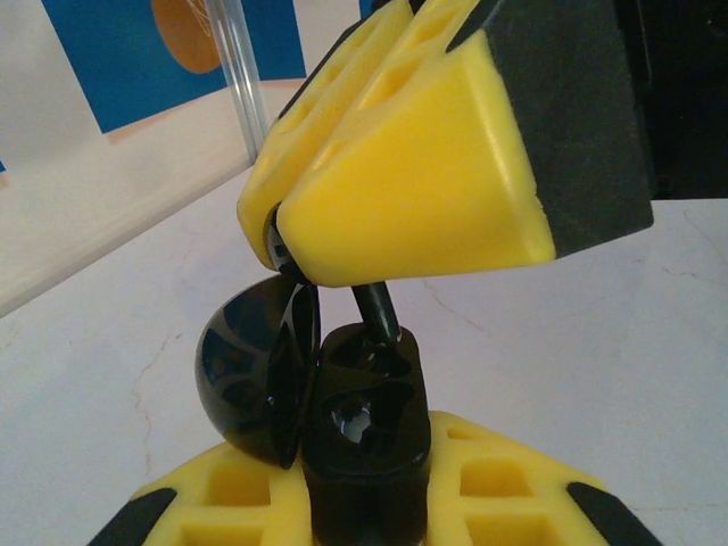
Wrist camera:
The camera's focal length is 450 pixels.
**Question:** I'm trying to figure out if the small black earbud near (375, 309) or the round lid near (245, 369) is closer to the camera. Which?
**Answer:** the round lid

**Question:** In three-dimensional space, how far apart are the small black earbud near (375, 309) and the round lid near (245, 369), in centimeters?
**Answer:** about 3 cm

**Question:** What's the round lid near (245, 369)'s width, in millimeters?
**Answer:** about 21 mm

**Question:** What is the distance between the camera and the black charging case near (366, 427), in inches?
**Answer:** about 3 in

